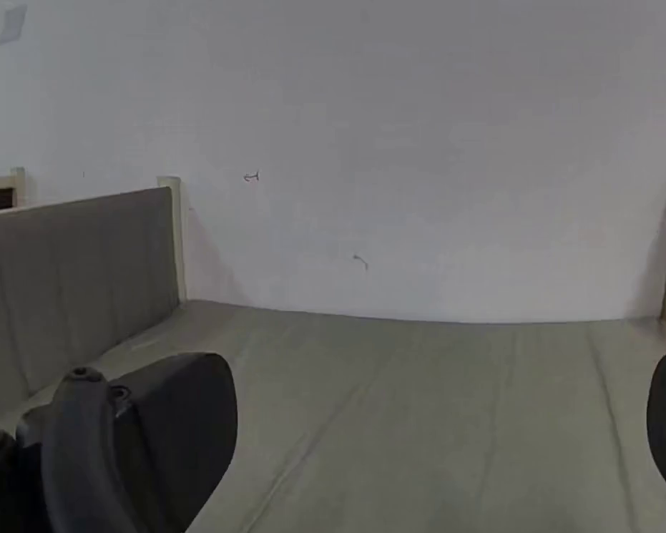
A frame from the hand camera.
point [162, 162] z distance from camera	124.8 cm
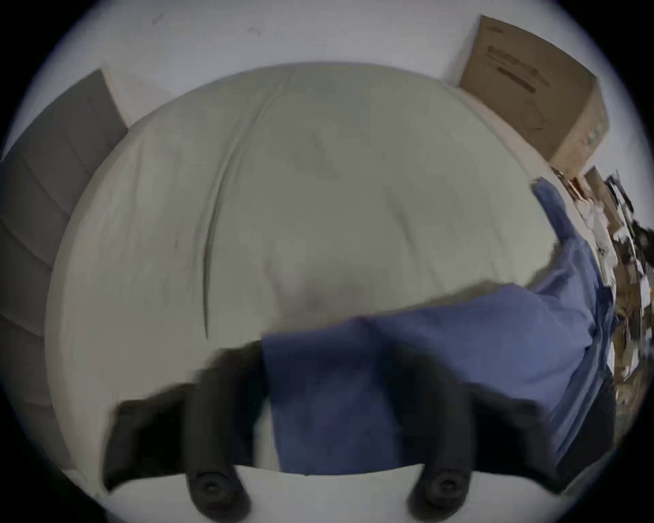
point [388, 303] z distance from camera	11.0 cm
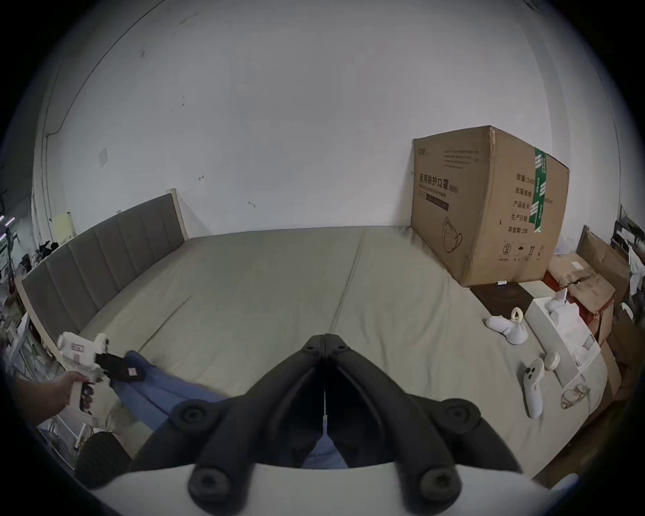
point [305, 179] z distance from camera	97.3 cm
